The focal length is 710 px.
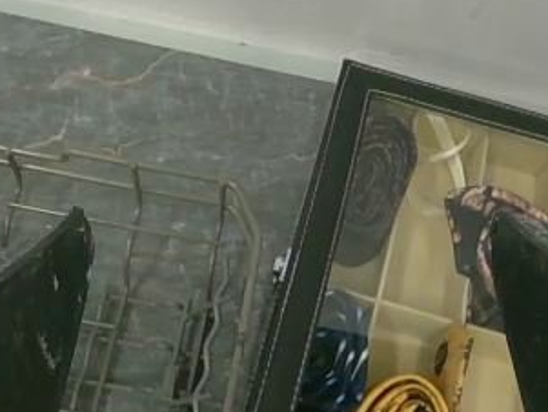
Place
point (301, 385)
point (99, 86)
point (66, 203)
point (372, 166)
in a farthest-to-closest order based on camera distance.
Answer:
point (99, 86)
point (66, 203)
point (372, 166)
point (301, 385)

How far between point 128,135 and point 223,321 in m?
0.169

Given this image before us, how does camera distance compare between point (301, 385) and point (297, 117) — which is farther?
point (297, 117)

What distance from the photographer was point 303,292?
44.2cm

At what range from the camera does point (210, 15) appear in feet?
2.020

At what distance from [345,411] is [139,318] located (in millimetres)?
164

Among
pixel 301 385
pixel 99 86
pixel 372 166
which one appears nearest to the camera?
pixel 301 385

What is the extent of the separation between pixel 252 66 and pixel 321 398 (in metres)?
0.304

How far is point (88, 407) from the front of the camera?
47.7 centimetres

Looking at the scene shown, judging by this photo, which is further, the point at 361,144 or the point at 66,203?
the point at 66,203

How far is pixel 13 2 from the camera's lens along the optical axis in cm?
61.9

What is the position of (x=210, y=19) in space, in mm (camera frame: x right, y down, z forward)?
(-56, -165, 619)

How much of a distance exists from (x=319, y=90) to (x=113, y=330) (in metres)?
0.261

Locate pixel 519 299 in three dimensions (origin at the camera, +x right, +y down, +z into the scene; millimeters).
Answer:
(46, 17, 132)

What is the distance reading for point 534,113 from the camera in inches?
20.58

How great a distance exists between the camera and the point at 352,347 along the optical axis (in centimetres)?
43.5

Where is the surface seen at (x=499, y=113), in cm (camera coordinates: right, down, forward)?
(16.8, -6.8, 51.9)

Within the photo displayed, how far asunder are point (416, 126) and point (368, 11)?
128mm

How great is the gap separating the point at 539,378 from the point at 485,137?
1.348 feet

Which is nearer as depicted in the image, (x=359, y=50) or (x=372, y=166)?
(x=372, y=166)

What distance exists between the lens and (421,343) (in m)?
0.445

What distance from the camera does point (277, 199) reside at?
55.5 cm

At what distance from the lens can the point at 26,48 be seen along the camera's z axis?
1.965 ft
